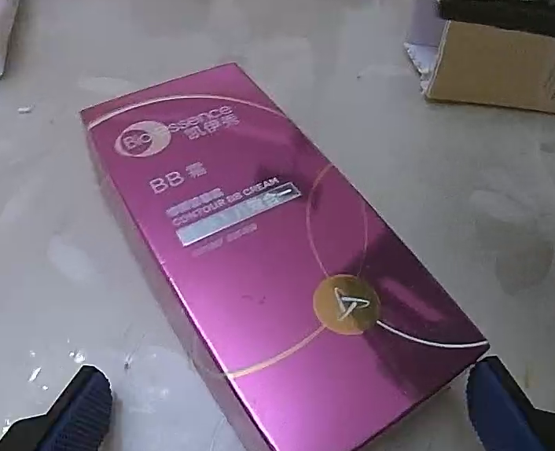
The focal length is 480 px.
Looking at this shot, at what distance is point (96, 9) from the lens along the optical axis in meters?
0.234

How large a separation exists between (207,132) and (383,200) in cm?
6.4

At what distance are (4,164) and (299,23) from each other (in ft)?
0.515

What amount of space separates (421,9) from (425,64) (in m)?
0.026

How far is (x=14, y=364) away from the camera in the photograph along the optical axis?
4.56 inches

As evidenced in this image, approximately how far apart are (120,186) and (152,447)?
0.222 ft

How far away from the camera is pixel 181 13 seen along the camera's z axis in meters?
0.234

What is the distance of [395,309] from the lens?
107mm

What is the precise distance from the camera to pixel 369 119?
0.190 meters

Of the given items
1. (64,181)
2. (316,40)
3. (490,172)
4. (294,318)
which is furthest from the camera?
(316,40)

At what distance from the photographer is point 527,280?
0.485 ft

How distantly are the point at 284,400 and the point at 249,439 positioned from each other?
0.65 inches

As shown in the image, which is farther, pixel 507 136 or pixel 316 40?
pixel 316 40

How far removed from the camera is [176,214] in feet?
0.391

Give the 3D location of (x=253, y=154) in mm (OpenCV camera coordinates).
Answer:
(-7, -20, 134)

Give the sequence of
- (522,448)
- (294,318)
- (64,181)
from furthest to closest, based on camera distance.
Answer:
(64,181)
(294,318)
(522,448)

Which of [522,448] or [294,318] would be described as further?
[294,318]

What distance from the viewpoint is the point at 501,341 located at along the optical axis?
0.437 feet

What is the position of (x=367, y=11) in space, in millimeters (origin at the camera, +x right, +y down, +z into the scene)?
(50, -121, 252)

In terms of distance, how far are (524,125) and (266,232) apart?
152 millimetres

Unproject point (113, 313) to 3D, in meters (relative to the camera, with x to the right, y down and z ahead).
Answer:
(-0.046, 0.025, 0.129)

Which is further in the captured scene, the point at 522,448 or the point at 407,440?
the point at 407,440

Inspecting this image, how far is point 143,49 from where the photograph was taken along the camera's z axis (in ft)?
0.691
